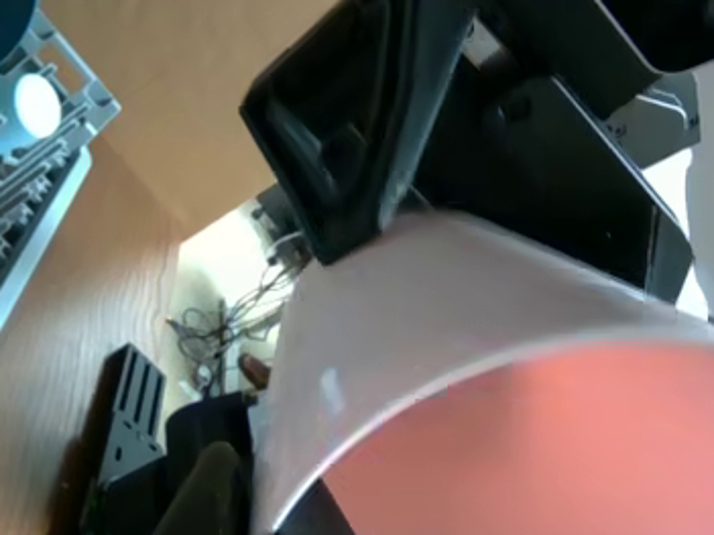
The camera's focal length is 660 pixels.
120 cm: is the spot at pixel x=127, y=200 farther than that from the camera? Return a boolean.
False
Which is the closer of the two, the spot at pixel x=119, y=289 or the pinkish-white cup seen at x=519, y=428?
The pinkish-white cup seen at x=519, y=428
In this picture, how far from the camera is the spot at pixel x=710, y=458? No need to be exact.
11 cm
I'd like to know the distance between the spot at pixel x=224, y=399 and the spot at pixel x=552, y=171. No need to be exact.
34 cm
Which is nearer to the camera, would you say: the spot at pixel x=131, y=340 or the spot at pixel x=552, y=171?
The spot at pixel x=552, y=171
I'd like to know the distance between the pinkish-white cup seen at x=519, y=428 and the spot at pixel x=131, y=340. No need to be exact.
63 cm
